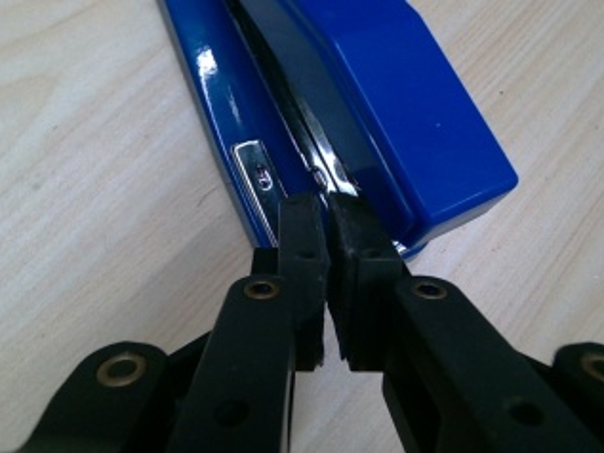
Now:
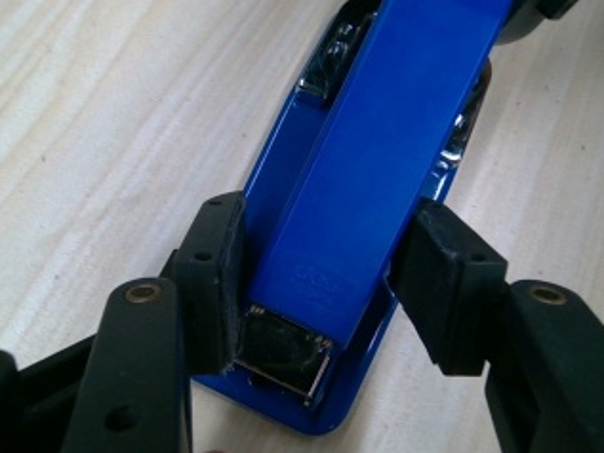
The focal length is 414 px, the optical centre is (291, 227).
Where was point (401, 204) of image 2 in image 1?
moved
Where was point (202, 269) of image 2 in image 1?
on the gripper
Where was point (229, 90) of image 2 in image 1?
out of view
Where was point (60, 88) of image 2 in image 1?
out of view
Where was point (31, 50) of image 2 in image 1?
out of view
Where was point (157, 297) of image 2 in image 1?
on the gripper
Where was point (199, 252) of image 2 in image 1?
on the gripper
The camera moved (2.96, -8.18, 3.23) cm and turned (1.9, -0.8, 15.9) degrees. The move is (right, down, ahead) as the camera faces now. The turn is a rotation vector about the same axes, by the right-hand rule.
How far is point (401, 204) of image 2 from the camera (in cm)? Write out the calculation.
In image 1: it moved, so can't triangulate
Depth by eye ~ 8.6 cm
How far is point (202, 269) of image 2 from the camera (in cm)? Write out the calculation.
In image 1: it moves with the camera, so can't triangulate
Depth by eye ~ 7.3 cm
